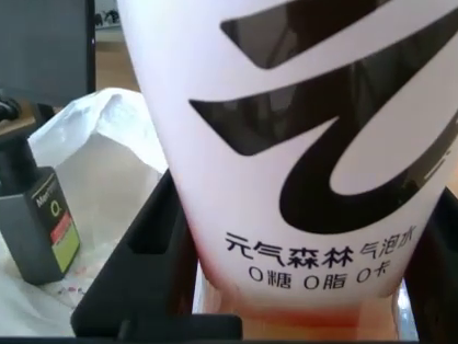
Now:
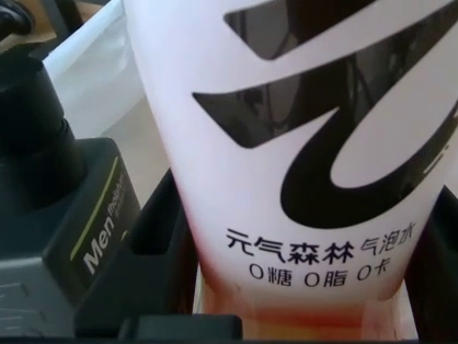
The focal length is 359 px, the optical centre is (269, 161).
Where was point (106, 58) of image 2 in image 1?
[53, 134]
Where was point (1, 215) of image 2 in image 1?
[5, 186]
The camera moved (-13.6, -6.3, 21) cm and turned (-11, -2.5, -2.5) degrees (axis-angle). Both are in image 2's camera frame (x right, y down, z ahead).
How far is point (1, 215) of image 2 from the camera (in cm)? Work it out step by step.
In image 1: (5, 186)
Lens distortion: small
Without the rotation = (5, 186) rotated by (11, 2.5, 2.5) degrees = (27, 106)
Disparity in y = 106 − 215 = -109 px
Pixels from centre = 106 − 161 = -55 px
Depth = (focal length × move down − pixels from centre × move ahead) / disparity = (359 × (-6.3) − (-55) × 21) / (-109) = (-2261.7 − (-1155)) / (-109) = -1106.7 / (-109) = 10.2 cm
